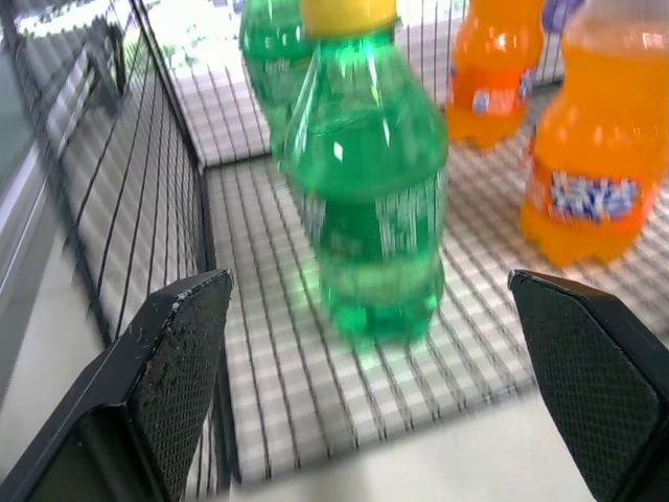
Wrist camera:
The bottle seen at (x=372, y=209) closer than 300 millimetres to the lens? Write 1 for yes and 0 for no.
1
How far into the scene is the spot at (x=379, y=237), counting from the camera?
156 millimetres.
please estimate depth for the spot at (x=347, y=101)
131 millimetres.
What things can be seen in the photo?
The photo shows green bottles, orange bottles, a wire mesh basket or rack, and two black gripper fingers.
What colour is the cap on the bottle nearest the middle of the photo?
The cap is yellow.
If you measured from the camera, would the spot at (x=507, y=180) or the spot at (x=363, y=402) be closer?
The spot at (x=363, y=402).
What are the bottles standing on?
The bottles are standing on the wire mesh floor of a basket or rack.
